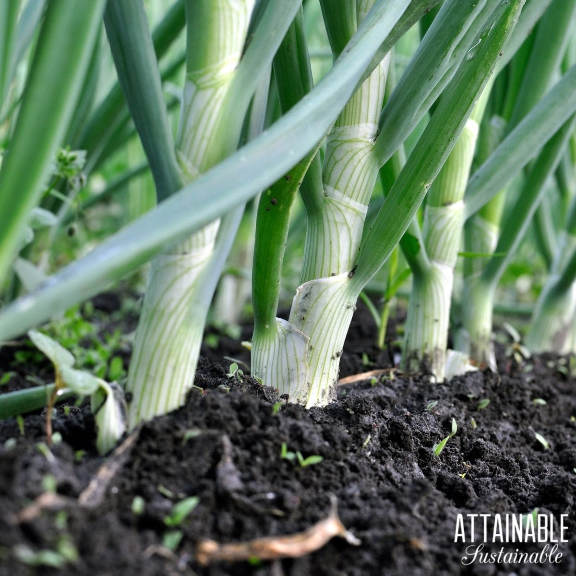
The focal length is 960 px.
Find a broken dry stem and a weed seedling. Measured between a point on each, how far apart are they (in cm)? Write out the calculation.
Broken dry stem: at (277, 543), depth: about 31.6 cm
Weed seedling: at (299, 457), depth: about 36.2 cm
Difference in the image plane: about 2.2 cm
Depth difference = 36.2 - 31.6 = 4.6 cm
Total distance = sqrt(difference in the image plane^2 + depth difference^2) = sqrt(2.2^2 + 4.6^2) = 5.1 cm
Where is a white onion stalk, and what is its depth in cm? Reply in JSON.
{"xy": [326, 258], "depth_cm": 43.2}
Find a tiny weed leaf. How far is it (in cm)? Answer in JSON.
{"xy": [181, 510], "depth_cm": 32.0}
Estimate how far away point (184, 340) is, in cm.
36.3
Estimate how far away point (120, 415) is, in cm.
35.9
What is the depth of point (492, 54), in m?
0.43
